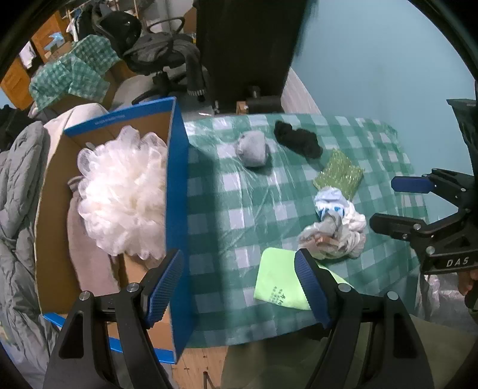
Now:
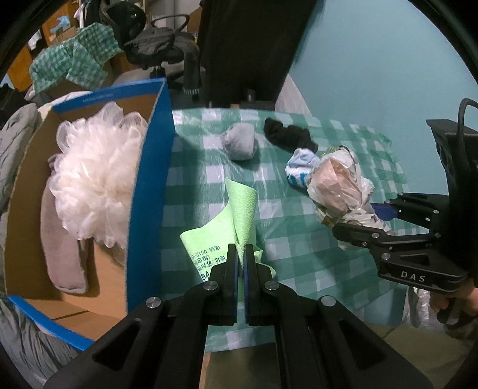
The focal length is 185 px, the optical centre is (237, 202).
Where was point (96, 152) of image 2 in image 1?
[122, 177]
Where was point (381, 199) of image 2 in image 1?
[389, 191]
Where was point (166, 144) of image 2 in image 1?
[183, 157]
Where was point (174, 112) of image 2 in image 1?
[186, 124]
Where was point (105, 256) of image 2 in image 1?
[137, 266]
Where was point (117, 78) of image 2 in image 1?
[120, 86]
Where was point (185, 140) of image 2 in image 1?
[200, 151]
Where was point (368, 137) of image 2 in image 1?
[374, 130]
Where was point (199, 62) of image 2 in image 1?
[200, 63]
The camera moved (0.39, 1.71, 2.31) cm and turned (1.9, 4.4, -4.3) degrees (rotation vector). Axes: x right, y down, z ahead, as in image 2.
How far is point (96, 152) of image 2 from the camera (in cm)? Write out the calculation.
In image 1: (122, 177)
Lens distortion: too large to triangulate
Depth by eye ~ 13.9 cm
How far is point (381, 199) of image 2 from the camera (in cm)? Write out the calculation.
In image 1: (389, 191)
Lens distortion: too large to triangulate
Depth by eye ~ 30.7 cm
